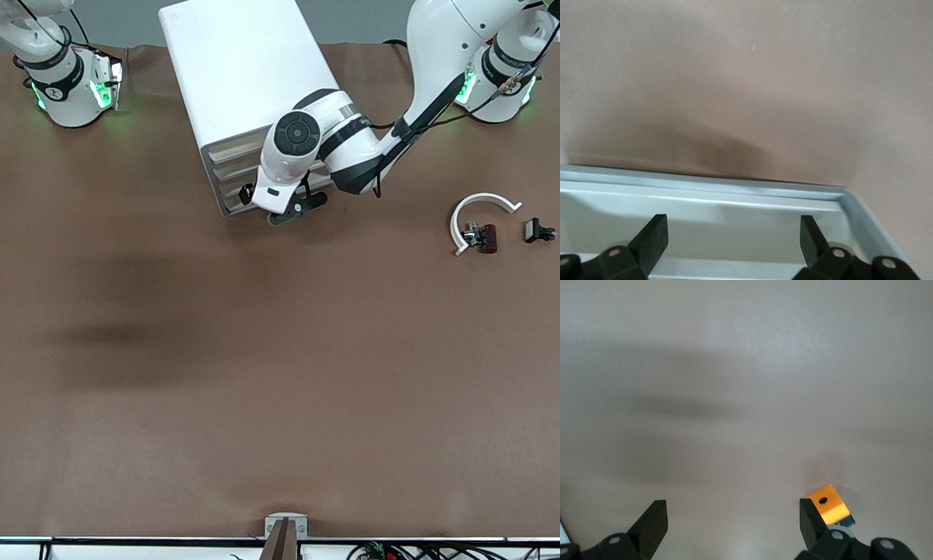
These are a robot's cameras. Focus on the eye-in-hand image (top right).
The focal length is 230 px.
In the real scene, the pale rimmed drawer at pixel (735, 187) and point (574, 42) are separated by 162 mm, point to point.
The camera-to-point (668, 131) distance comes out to 191 mm.
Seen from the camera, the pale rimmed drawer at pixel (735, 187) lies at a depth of 201 mm.
